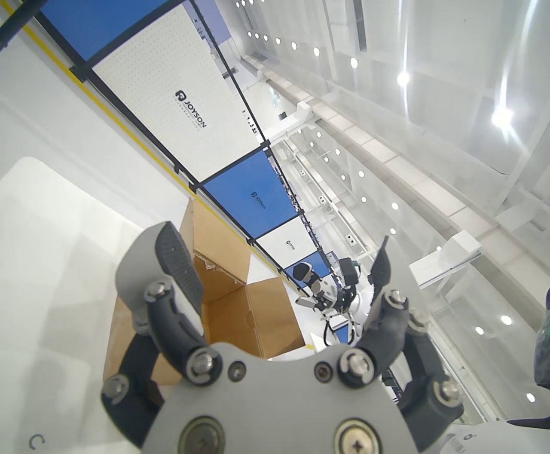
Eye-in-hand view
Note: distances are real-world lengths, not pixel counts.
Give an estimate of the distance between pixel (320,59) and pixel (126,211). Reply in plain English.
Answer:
Going straight from pixel (320,59) to pixel (126,211) covers 307.2 in.
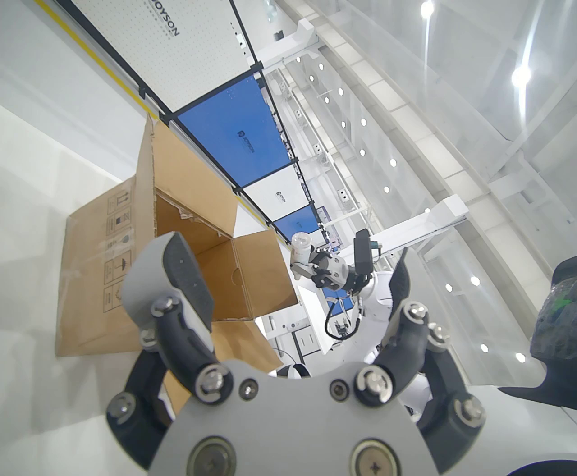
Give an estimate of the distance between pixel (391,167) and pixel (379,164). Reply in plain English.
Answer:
Going straight from pixel (391,167) to pixel (379,164) covers 20.2 in.
